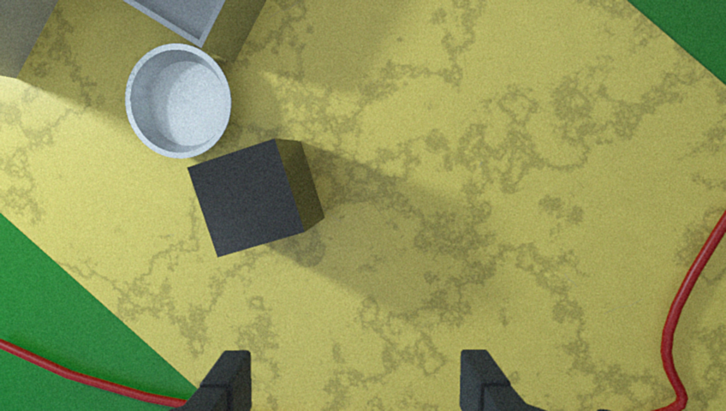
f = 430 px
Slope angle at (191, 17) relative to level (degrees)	0
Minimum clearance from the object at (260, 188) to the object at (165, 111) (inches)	0.4
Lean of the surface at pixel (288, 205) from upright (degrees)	90
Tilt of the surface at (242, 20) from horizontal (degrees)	90
